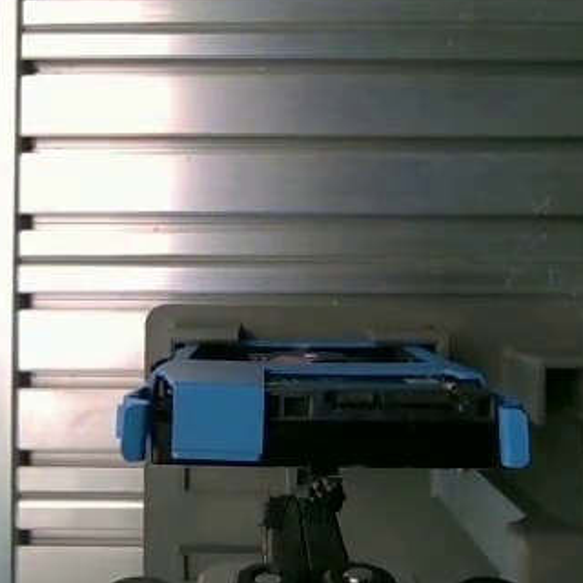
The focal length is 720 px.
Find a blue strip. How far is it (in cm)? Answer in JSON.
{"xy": [512, 418], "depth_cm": 19.9}
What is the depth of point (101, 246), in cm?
36.5
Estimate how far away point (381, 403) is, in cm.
20.9
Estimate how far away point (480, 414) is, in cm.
20.7
